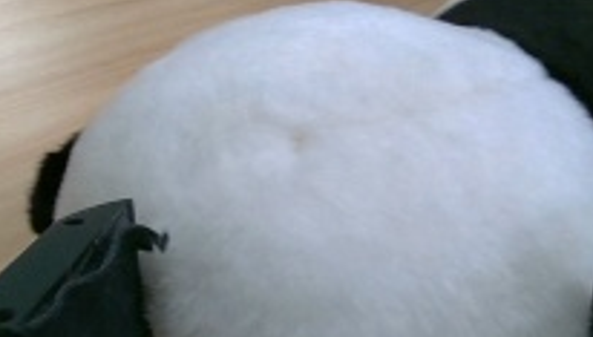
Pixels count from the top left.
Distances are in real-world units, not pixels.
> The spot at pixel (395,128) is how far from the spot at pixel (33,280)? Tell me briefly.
76mm
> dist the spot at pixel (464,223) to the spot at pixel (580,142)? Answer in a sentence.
I get 29mm.
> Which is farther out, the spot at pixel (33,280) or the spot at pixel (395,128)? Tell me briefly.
The spot at pixel (395,128), I'd say.
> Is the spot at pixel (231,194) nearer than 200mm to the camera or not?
Yes.
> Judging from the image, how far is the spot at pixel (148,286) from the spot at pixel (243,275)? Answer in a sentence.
It comes to 18mm.
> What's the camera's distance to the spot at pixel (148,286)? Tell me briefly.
Estimated at 105mm.
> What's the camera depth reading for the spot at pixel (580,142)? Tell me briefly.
Approximately 122mm.
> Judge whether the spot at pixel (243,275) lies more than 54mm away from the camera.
Yes.
